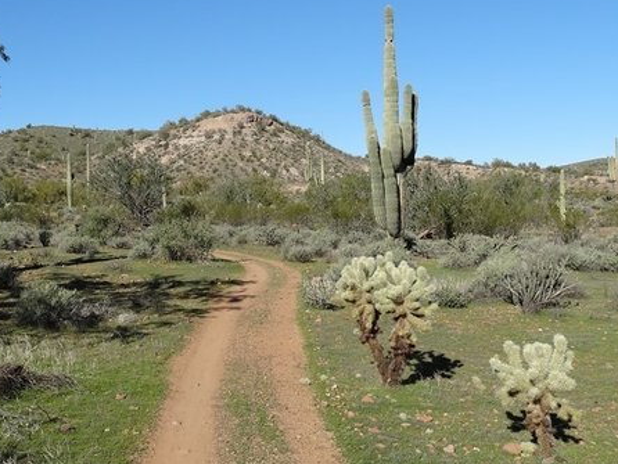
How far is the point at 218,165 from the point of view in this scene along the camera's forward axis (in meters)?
67.4

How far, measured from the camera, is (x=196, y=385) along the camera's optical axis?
8.44 m

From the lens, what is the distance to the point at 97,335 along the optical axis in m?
10.8

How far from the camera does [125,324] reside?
11783 mm

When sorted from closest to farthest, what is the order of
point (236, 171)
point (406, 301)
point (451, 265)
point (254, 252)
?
point (406, 301)
point (451, 265)
point (254, 252)
point (236, 171)

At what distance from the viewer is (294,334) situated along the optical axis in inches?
457

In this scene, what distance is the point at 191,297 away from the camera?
15169 millimetres

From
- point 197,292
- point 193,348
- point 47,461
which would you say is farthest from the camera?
point 197,292

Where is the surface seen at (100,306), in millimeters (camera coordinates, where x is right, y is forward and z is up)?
(-4279, 12449, -1535)

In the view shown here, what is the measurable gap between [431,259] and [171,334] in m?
12.6

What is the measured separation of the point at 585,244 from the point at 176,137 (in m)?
59.3

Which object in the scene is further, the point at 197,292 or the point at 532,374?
the point at 197,292

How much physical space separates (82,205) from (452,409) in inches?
1651

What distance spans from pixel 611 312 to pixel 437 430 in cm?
739

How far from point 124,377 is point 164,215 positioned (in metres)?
23.3

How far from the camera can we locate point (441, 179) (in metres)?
30.6

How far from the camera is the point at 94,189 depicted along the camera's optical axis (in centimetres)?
3458

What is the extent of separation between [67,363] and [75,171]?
61.7m

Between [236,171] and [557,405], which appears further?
[236,171]

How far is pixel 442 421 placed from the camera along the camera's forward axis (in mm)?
7009

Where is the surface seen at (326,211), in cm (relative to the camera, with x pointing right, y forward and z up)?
(81, 3278, 106)

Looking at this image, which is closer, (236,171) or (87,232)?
(87,232)

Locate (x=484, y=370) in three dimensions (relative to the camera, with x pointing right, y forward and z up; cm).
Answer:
(240, 897, -193)
